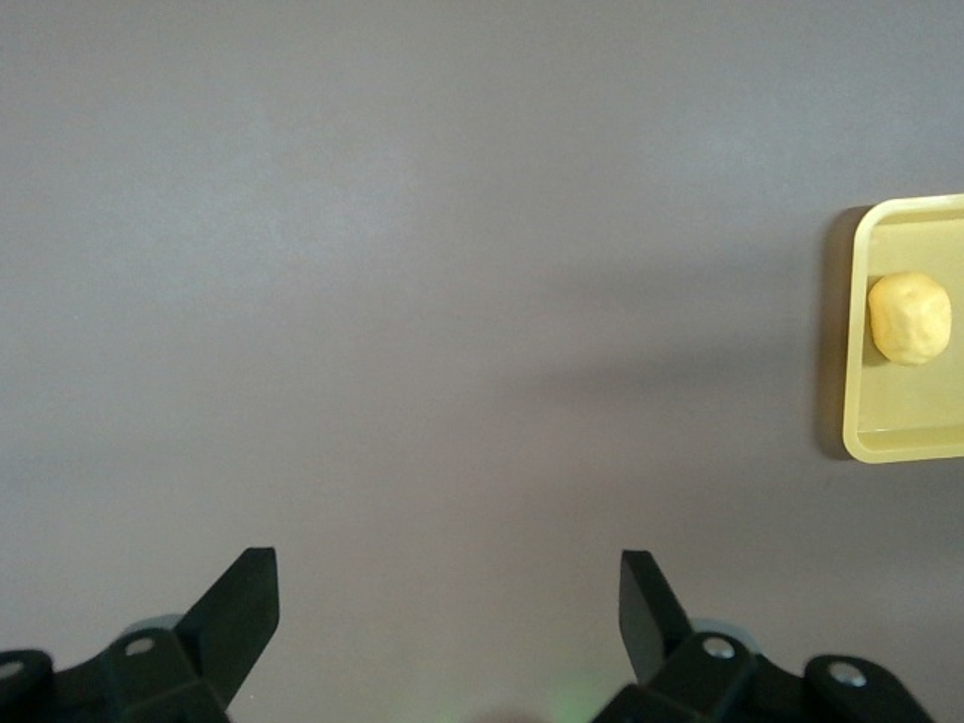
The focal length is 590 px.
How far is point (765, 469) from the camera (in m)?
0.61
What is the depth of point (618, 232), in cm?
56.5
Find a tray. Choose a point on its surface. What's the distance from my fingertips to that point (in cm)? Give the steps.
Where the fingertips would meet: at (450, 588), depth ≈ 16.4 cm
Tray: at (901, 410), depth ≈ 60.4 cm
Ahead = object depth − fingertip depth = 60.4 − 16.4 = 44.0 cm
Right of the fingertips ≈ 44.3 cm
Down from the fingertips ≈ -1.8 cm
Straight-line distance = √(ahead² + right² + down²) = √(44.0² + 44.3² + (-1.8)²) = 62.5 cm
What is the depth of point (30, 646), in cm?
63.8
